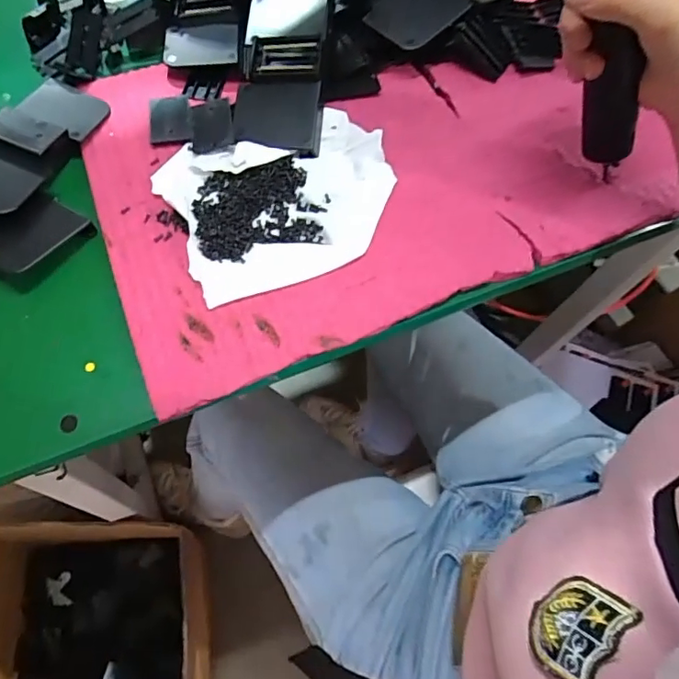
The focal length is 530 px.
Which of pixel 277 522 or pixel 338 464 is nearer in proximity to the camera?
pixel 277 522

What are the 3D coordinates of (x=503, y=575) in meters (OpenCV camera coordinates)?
(0.090, 0.135, 0.343)

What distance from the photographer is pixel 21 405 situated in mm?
336

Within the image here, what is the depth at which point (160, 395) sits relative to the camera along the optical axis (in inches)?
13.47

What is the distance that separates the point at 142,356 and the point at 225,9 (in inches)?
13.60

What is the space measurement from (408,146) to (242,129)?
140 mm

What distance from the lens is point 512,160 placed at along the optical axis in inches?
17.87

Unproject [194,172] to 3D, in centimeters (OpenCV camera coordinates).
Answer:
(-11.9, -13.5, 40.3)

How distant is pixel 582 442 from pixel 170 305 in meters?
0.430

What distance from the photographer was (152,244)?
0.385 metres

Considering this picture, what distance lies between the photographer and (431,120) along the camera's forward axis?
46.5 centimetres

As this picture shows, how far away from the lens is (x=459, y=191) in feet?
1.430

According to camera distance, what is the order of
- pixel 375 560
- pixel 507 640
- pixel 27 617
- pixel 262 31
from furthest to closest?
pixel 27 617 > pixel 375 560 > pixel 262 31 > pixel 507 640

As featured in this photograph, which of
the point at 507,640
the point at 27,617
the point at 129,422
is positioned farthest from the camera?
the point at 27,617

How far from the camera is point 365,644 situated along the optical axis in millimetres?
499

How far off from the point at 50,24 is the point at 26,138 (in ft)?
0.601

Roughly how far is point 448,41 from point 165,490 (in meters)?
0.867

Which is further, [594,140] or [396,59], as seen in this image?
[396,59]

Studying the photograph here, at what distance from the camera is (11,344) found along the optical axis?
350mm

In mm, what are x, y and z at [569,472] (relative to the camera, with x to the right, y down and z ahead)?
(190, 111, 511)

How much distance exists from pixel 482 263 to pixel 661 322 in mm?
870

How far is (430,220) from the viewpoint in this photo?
0.423 meters
